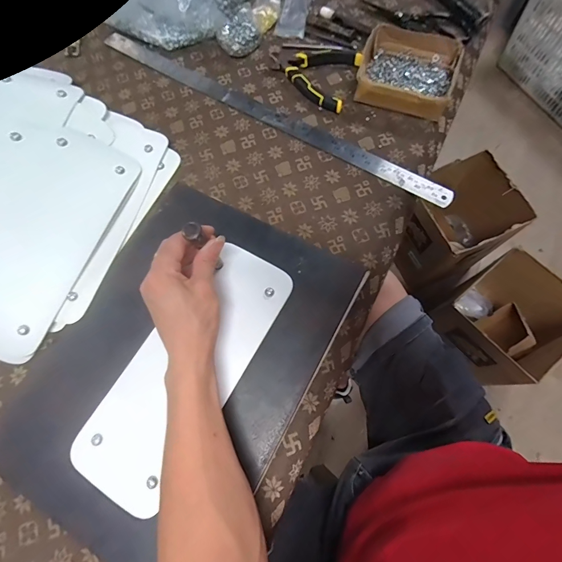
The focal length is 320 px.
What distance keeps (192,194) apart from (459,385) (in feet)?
1.576

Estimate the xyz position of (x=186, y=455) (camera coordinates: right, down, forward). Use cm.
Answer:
(-7.6, 14.1, 26.3)

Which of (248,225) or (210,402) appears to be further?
(248,225)

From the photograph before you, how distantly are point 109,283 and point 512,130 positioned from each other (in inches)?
66.60

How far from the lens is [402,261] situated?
109.3 centimetres

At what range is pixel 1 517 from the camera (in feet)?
1.130

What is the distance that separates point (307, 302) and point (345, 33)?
1.505ft

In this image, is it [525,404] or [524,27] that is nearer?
[525,404]

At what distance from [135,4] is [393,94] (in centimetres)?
43.1

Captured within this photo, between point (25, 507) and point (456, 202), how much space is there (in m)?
1.224

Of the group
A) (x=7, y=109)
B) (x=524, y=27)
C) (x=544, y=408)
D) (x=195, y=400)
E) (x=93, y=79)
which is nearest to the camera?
(x=195, y=400)

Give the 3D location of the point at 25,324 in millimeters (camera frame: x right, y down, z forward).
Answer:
(-303, 52, 385)

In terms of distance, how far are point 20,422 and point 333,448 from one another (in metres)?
0.884

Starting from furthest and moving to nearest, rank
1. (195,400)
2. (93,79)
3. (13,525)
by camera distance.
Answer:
(93,79)
(13,525)
(195,400)

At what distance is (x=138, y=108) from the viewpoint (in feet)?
1.688

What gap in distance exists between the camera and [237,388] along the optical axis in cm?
36.4

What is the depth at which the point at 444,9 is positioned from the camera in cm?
53.1

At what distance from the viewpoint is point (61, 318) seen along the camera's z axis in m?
0.403

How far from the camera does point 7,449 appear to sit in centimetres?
35.8

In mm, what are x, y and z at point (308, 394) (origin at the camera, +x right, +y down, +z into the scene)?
(31, 128, 367)

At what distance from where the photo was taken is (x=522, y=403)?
1012mm

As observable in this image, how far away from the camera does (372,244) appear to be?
42.2cm

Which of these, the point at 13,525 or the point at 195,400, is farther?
the point at 13,525
